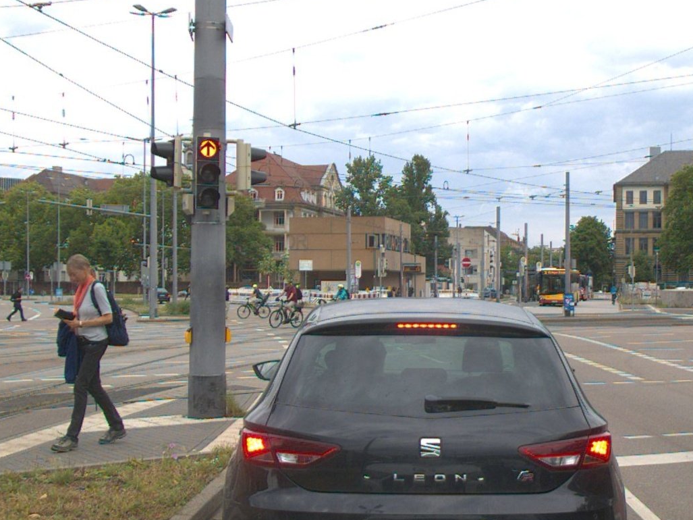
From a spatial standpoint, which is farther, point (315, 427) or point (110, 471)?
point (110, 471)

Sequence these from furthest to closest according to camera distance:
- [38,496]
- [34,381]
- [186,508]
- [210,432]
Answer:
[34,381] > [210,432] > [38,496] > [186,508]

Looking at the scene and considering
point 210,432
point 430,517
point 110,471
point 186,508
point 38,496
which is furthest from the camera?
point 210,432

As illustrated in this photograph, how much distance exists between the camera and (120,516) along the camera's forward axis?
678cm

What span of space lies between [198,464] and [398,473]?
4.89 m

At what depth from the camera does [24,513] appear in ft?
23.3

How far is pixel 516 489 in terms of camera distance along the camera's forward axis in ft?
13.5

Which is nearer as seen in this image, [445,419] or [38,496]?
[445,419]

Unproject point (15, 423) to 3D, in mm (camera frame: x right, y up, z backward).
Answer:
(-3938, -1862, -13332)

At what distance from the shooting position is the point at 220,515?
7.33 meters

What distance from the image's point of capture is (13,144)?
110ft

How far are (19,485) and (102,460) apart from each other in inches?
66.0

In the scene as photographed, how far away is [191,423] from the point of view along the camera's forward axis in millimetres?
12501

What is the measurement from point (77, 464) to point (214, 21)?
5.65m

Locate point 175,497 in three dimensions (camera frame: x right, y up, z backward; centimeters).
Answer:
(-112, -149, -724)

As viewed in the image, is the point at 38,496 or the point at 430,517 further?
the point at 38,496

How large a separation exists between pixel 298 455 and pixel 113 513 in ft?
9.78

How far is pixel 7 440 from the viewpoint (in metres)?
11.6

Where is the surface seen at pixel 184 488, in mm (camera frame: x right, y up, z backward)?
(-1123, -1515, -7660)

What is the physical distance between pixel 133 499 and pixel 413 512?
3.54 meters

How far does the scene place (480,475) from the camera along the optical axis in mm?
4106

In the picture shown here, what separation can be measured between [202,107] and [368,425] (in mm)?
9309

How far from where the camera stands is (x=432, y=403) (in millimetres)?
4144
